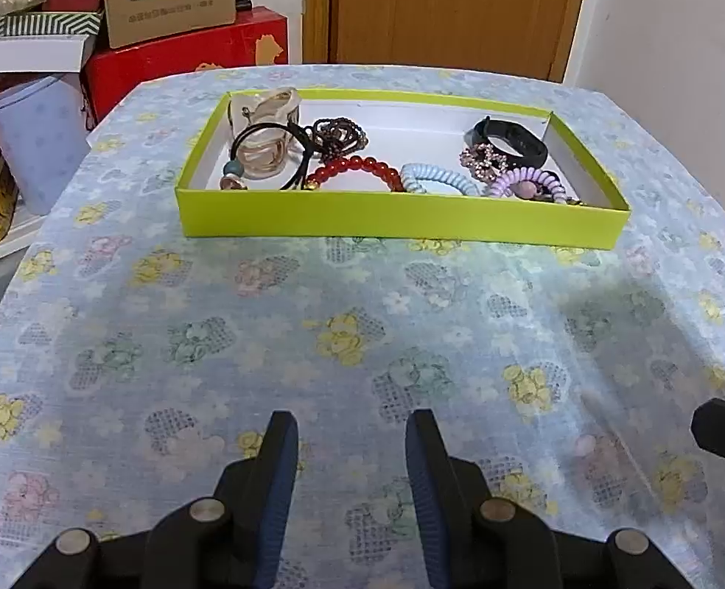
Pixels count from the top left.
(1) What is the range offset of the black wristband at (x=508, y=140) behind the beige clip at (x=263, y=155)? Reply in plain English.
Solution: by 75 mm
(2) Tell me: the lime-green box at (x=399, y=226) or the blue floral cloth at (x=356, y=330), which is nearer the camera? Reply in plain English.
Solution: The blue floral cloth.
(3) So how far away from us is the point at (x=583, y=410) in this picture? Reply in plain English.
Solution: It's roughly 188 mm from the lens.
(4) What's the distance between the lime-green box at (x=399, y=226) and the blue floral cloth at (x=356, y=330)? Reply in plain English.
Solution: 73 mm or so.
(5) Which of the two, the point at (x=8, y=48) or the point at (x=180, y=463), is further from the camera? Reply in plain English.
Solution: The point at (x=8, y=48) is further away.
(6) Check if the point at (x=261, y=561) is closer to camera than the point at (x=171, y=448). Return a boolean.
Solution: True
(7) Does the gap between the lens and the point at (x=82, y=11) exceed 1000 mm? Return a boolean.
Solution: False
